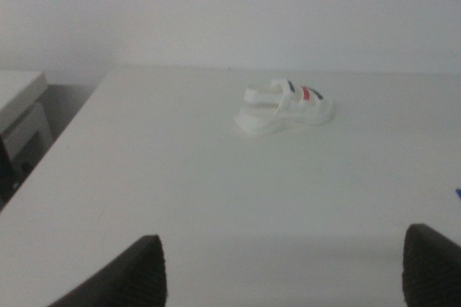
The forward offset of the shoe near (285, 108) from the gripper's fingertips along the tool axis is 35.1 cm.
